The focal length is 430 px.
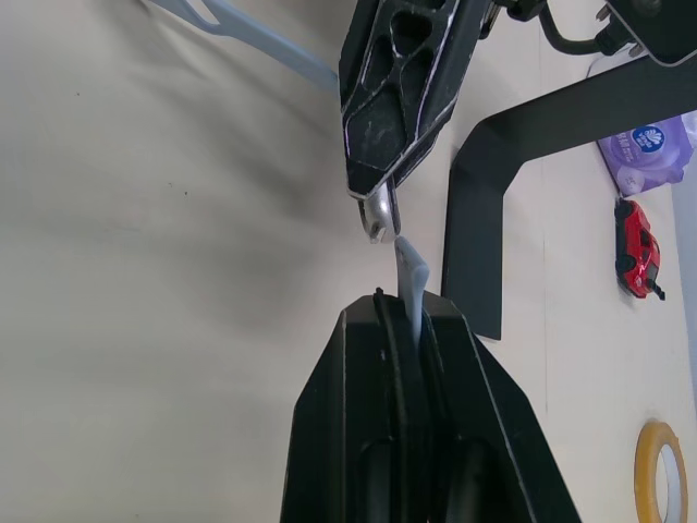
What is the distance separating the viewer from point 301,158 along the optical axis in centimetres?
17.4

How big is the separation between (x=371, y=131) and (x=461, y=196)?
0.166 m

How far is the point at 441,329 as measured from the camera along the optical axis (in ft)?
0.233

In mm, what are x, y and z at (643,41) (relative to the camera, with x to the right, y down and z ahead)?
(86, -63, 123)

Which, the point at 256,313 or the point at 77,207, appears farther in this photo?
the point at 256,313

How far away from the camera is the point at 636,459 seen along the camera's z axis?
367mm

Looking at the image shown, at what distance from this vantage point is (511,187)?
0.290 m

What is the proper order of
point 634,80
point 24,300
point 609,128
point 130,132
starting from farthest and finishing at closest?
1. point 609,128
2. point 634,80
3. point 130,132
4. point 24,300

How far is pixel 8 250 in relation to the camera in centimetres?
10.7

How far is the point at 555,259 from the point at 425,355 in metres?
0.291

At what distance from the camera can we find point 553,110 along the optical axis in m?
0.219

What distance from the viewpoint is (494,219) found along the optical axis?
264mm

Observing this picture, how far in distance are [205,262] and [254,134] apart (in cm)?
5.3

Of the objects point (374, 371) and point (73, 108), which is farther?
point (73, 108)

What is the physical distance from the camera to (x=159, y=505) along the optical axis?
0.401 ft

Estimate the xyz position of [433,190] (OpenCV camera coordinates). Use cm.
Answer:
(4.7, -3.7, 23.4)

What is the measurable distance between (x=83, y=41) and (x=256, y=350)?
110 millimetres

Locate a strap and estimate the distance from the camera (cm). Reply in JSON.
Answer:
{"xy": [411, 287], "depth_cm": 7.4}
